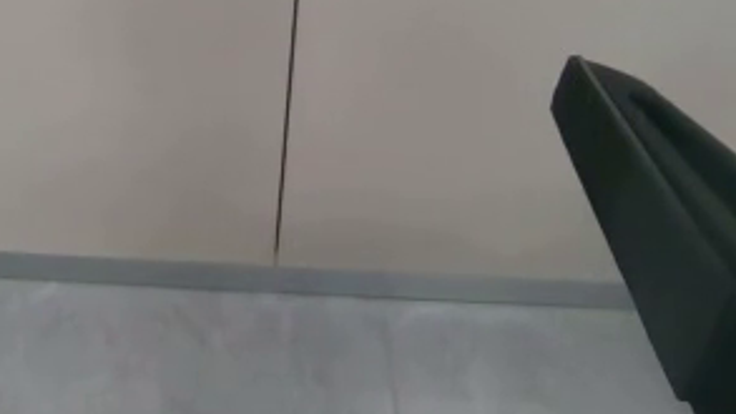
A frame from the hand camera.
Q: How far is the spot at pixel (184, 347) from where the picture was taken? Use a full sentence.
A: Relative to the camera, the spot at pixel (184, 347) sits at a depth of 81.5 cm.
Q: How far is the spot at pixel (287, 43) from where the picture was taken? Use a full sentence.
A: Relative to the camera, the spot at pixel (287, 43) sits at a depth of 59.2 cm.
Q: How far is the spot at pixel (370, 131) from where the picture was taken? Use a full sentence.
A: Relative to the camera, the spot at pixel (370, 131) sits at a depth of 66.8 cm.
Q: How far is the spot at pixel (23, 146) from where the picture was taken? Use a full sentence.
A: Relative to the camera, the spot at pixel (23, 146) sits at a depth of 62.8 cm.
